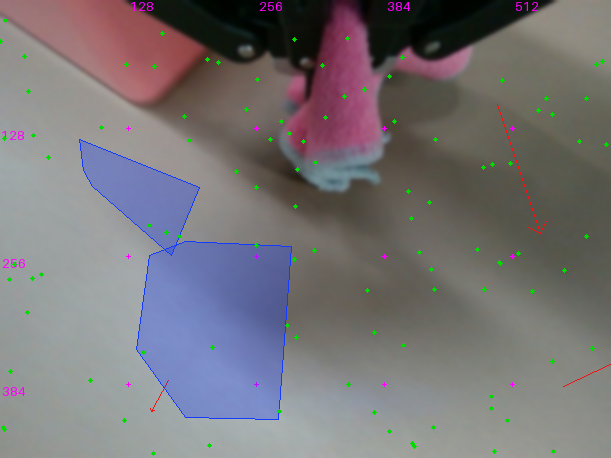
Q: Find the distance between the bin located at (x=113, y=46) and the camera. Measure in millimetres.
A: 205 mm
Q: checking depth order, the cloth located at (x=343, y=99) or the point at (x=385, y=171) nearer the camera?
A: the cloth located at (x=343, y=99)
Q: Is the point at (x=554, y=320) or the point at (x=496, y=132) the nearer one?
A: the point at (x=554, y=320)
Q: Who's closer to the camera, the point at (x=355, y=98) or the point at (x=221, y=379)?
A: the point at (x=355, y=98)
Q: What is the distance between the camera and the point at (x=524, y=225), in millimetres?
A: 188 mm
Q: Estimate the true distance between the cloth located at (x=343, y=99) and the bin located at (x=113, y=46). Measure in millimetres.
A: 167 mm
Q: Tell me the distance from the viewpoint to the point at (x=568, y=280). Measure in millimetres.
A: 180 mm
